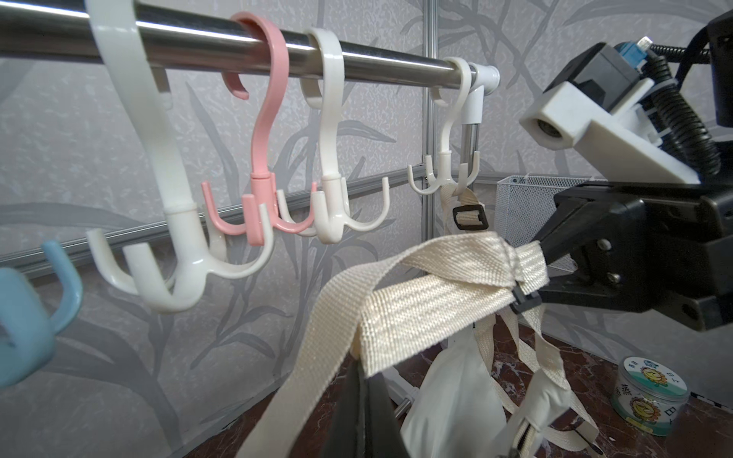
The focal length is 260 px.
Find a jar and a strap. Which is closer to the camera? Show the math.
Jar: at (650, 395), depth ≈ 43.2 cm
Strap: at (474, 268), depth ≈ 11.2 cm
Depths: 11.2 < 43.2
Answer: strap
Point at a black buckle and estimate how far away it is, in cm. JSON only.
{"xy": [523, 302], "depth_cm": 14.2}
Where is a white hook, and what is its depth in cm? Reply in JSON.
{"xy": [115, 34], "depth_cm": 9.5}
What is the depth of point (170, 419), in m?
0.48
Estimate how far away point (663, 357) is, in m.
0.58
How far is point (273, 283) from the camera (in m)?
0.58
